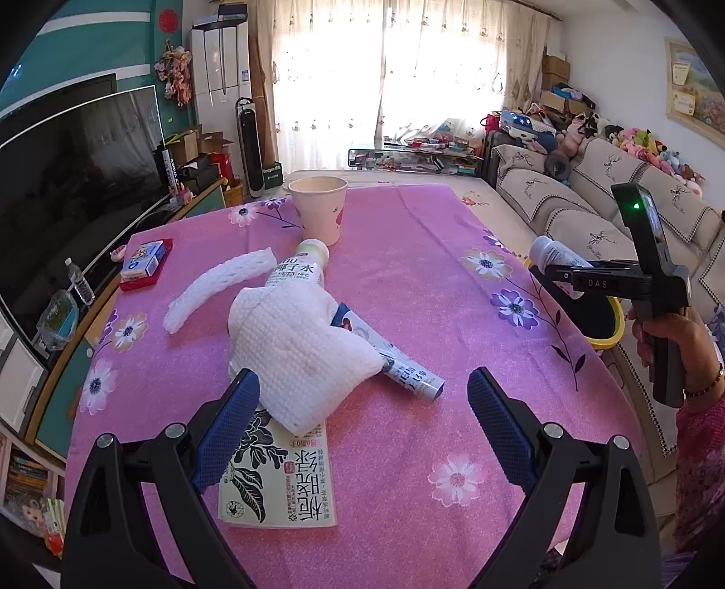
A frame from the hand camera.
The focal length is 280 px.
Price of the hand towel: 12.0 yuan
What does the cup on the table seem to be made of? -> Paper
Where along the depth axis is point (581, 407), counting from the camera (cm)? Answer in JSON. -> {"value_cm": 19.0}
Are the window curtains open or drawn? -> Drawn
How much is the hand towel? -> The hand towel costs 12.0 yuan.
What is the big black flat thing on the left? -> A television
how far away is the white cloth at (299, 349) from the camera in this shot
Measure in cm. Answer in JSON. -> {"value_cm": 17.6}
